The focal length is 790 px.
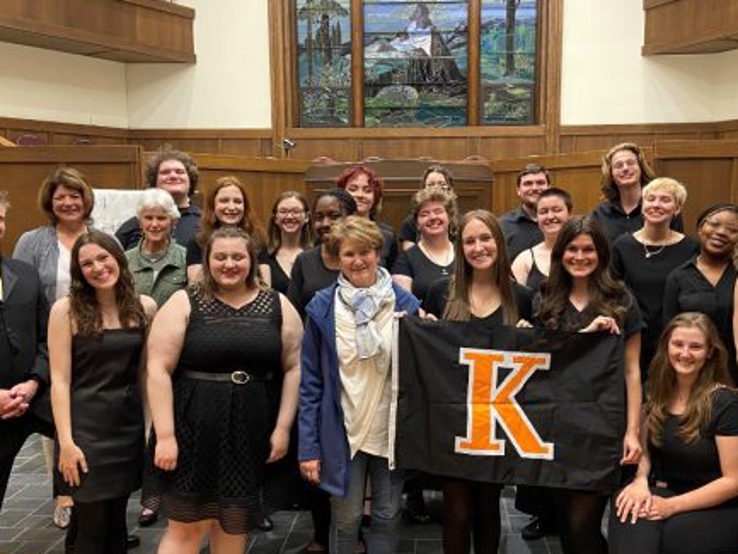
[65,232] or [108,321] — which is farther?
[65,232]

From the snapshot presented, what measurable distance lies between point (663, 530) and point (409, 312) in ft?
3.78

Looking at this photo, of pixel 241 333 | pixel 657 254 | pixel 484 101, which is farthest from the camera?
pixel 484 101

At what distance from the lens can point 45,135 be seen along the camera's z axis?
29.4ft

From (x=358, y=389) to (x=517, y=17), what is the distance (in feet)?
25.8

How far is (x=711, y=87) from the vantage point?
9.10 meters

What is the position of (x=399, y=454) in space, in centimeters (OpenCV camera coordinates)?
(11, 64, 282)

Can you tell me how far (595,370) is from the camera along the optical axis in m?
2.78

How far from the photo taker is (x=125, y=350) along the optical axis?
2.82m

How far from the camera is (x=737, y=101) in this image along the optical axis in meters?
8.87

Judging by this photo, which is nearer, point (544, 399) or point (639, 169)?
point (544, 399)

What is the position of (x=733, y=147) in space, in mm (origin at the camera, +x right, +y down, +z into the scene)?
(2764, -982, 5858)

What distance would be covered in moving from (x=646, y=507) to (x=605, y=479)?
16 cm

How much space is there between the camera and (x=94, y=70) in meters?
9.59

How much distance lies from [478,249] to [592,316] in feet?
1.57

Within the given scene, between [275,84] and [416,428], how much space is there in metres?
7.51

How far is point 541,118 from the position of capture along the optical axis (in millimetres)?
9501

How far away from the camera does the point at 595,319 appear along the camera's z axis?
2749mm

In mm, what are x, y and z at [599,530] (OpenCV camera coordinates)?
(828, 914, 2788)

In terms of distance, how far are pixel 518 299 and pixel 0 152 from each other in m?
5.40

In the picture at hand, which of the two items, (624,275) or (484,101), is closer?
(624,275)

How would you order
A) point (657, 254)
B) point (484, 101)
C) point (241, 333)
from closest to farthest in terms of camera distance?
point (241, 333) < point (657, 254) < point (484, 101)

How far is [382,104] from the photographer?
989 centimetres
